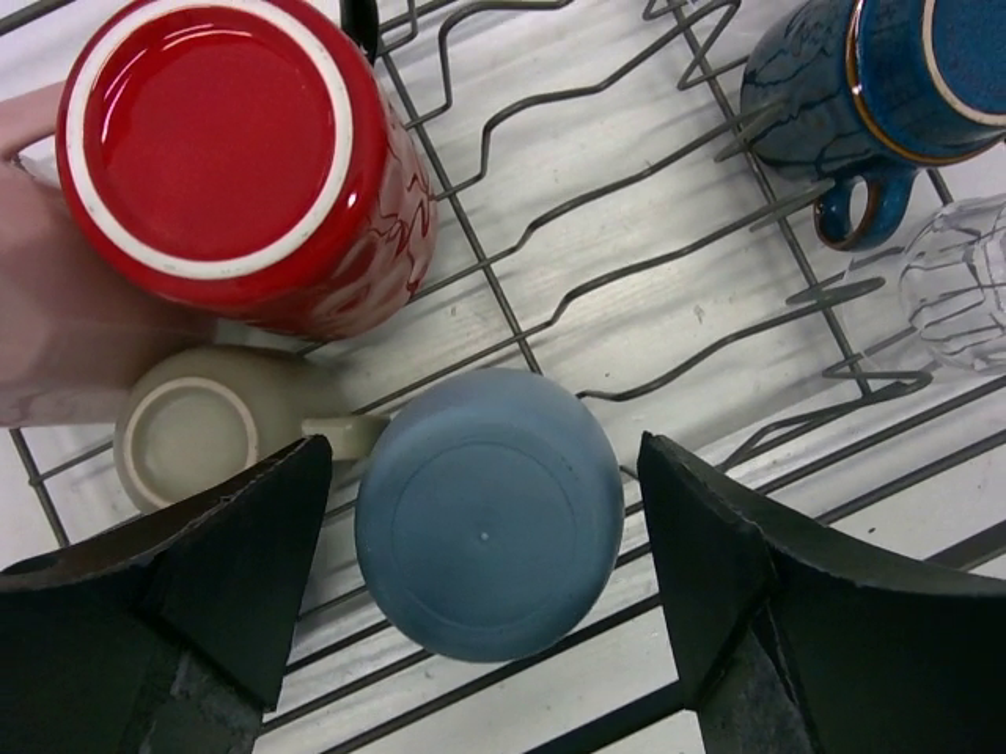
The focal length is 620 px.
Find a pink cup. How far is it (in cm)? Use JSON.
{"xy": [82, 333], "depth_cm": 16.3}
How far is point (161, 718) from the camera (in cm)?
8.6
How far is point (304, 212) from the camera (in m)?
0.147
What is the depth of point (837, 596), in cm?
6.9
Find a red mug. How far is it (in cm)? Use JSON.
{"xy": [242, 172], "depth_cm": 14.8}
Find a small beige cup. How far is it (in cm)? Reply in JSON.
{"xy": [214, 409], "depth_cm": 17.8}
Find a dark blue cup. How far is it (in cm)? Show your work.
Location: (491, 514)
Endpoints: (356, 515), (623, 515)
Size in the image = 623 − 356 = 267 px
Physical size ≈ 5.6 cm
Depth = focal length × physical size ÷ size in the image = 620 × 5.6 ÷ 267 = 13.0 cm
